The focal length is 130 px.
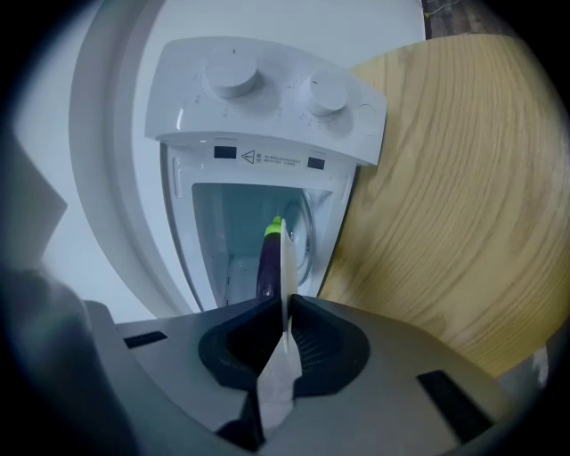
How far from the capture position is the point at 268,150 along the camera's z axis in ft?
0.433

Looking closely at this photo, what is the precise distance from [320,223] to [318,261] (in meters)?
0.068

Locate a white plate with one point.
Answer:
(288,266)

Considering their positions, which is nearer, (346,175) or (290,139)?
(290,139)

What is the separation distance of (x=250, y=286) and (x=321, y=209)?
0.304 metres

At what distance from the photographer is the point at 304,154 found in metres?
0.145

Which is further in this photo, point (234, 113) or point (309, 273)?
point (309, 273)

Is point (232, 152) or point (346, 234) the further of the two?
point (346, 234)

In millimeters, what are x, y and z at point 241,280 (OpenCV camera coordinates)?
(-138, 159, 380)

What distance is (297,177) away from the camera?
0.510 feet

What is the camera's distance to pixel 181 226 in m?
0.136

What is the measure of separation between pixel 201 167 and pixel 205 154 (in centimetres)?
1.4

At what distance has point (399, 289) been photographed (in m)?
0.131

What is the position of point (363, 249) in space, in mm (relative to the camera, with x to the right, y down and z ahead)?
(118, 35, 191)

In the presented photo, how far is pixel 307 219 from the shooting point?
0.244m

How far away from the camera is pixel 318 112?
9.8 cm

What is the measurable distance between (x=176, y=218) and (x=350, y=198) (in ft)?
0.831

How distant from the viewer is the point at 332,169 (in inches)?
6.44
